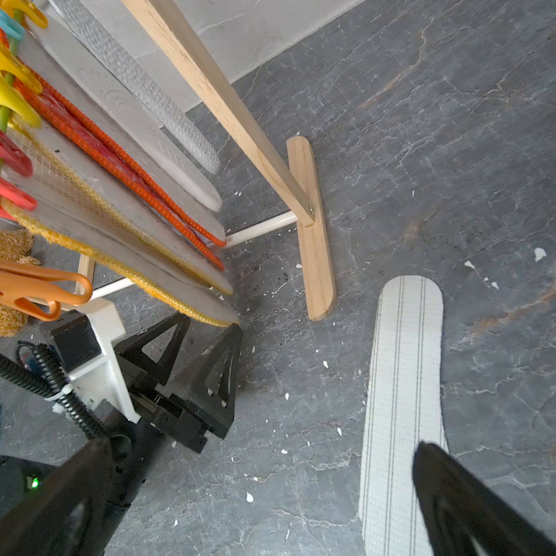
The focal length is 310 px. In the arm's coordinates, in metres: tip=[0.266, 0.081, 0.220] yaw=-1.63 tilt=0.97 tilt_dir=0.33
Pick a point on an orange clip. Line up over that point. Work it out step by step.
Orange clip: at (9, 282)
Spot straight below the gripper: (386, 434)
Offset right in the image ≈ -0.121 m
Offset up in the image ≈ 0.064 m
Image right, in the arm's axes = (cos(yaw), sin(yaw)) = (cos(-1.63), sin(-1.63)) = (-0.059, -0.998)
Image up, in the arm's axes = (-sin(yaw), cos(yaw)) = (0.998, -0.059)
Move = offset right × image right + offset up × image up = -0.121 × (-0.059, -0.998) + 0.064 × (0.998, -0.059) = (0.071, 0.117) m
New position = tip + move = (0.266, 0.081) + (0.071, 0.117) = (0.337, 0.198) m
Length of the move = √(0.071² + 0.117²) = 0.137 m
Already lined up (within 0.02 m)? 0.137 ≥ 0.02, so no
